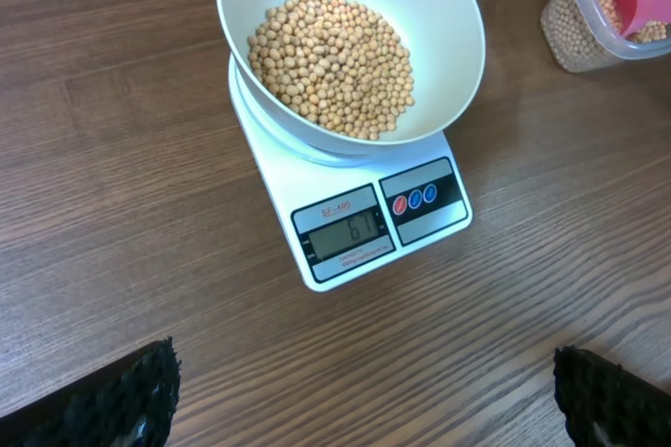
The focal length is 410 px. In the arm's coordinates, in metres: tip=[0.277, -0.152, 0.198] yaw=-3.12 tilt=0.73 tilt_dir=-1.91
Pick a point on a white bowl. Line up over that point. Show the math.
White bowl: at (461, 72)
Going straight down, the gripper lands at: (286, 328)
Error right in the image ≈ 0.101 m
Error up in the image ≈ 0.172 m
Image right, in the arm's axes = (cos(yaw), sin(yaw)) = (cos(-3.12), sin(-3.12)) = (-1.000, -0.022)
Image up, in the arm's axes = (-sin(yaw), cos(yaw)) = (0.022, -1.000)
Move = error right * image right + error up * image up = 0.101 * (-1.000, -0.022) + 0.172 * (0.022, -1.000) = (-0.097, -0.174) m
Target = tip + move = (0.277, -0.152) + (-0.097, -0.174) = (0.180, -0.326) m
Length of the move = sqrt((-0.097)^2 + (-0.174)^2) = 0.199 m
Lined up to begin with (within 0.02 m)? 0.199 >= 0.02, so no
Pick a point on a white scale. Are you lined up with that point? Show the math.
White scale: at (366, 230)
Going straight down, the gripper lands at: (286, 328)
Error right in the image ≈ 0.055 m
Error up in the image ≈ 0.072 m
Image right, in the arm's axes = (cos(yaw), sin(yaw)) = (cos(-3.12), sin(-3.12)) = (-1.000, -0.022)
Image up, in the arm's axes = (-sin(yaw), cos(yaw)) = (0.022, -1.000)
Move = error right * image right + error up * image up = 0.055 * (-1.000, -0.022) + 0.072 * (0.022, -1.000) = (-0.053, -0.073) m
Target = tip + move = (0.277, -0.152) + (-0.053, -0.073) = (0.224, -0.225) m
Length of the move = sqrt((-0.053)^2 + (-0.073)^2) = 0.090 m
Lined up (within 0.02 m)? 0.090 >= 0.02, so no
